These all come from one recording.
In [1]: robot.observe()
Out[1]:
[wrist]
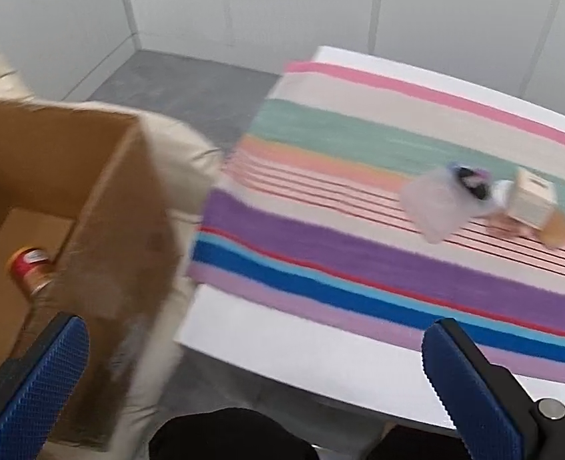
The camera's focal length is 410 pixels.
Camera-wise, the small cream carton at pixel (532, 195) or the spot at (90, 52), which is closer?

the small cream carton at pixel (532, 195)

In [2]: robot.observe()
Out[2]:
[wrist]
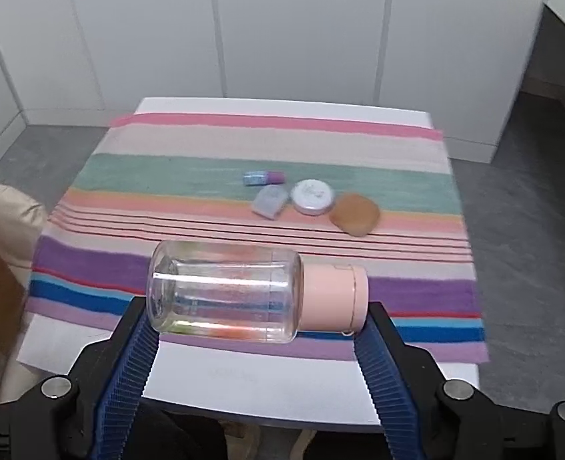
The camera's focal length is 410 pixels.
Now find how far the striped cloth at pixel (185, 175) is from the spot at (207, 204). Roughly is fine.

0.07 metres

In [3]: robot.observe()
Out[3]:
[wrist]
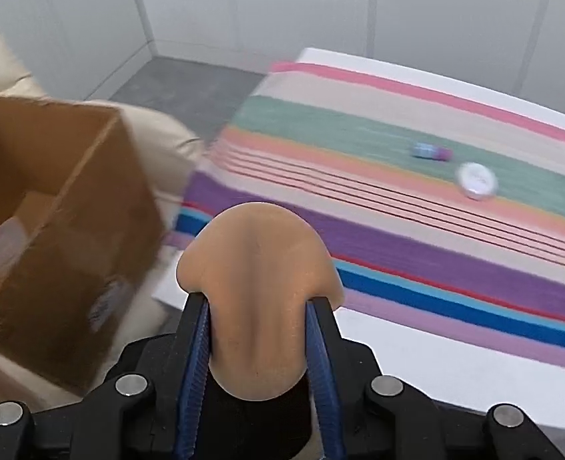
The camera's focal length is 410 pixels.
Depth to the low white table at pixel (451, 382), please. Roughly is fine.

0.39 metres

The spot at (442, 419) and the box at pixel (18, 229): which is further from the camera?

the box at pixel (18, 229)

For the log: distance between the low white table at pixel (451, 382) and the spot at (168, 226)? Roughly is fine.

0.40 metres

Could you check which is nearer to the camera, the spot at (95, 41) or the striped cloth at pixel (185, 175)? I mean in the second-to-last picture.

the striped cloth at pixel (185, 175)

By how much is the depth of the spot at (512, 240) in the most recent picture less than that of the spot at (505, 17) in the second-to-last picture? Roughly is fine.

0.40 metres

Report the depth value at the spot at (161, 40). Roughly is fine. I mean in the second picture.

1.09 metres

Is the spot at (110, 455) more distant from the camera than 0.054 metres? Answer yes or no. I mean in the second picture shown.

yes

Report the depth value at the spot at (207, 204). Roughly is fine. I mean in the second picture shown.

0.56 metres

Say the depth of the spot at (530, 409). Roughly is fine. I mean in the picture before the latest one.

0.77 metres

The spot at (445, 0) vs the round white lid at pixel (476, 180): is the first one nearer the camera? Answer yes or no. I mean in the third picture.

no

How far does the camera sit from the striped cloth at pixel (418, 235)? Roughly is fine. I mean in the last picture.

0.49 metres

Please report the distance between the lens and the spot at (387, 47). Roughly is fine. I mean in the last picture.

1.10 metres

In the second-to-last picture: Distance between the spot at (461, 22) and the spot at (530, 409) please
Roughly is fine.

0.98 metres

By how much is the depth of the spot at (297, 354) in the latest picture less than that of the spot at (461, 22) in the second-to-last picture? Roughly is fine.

0.79 metres

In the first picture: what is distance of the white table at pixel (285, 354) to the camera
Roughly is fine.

0.39 metres

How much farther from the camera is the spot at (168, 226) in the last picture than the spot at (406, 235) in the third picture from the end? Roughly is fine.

0.08 metres

